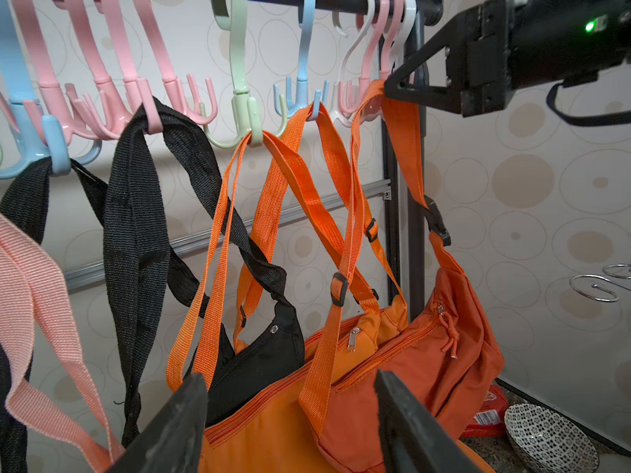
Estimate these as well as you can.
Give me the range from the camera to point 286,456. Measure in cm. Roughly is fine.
29 centimetres.
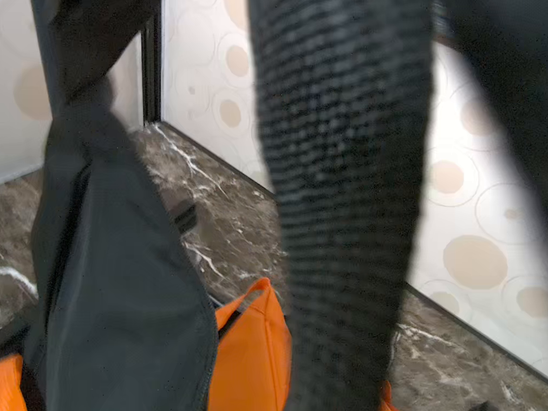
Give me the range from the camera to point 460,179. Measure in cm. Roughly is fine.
56 centimetres.
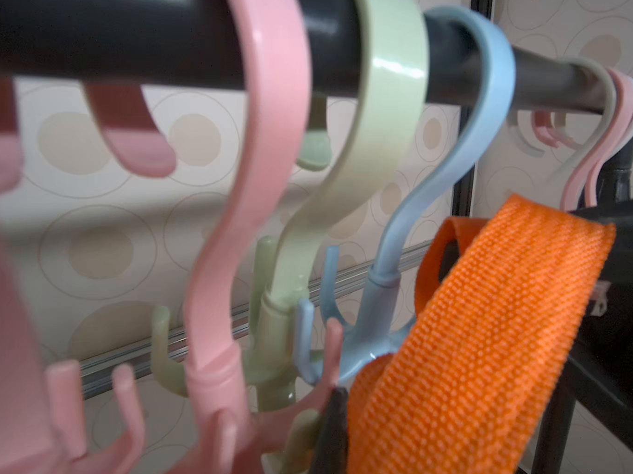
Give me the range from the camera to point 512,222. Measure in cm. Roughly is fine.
7 centimetres.
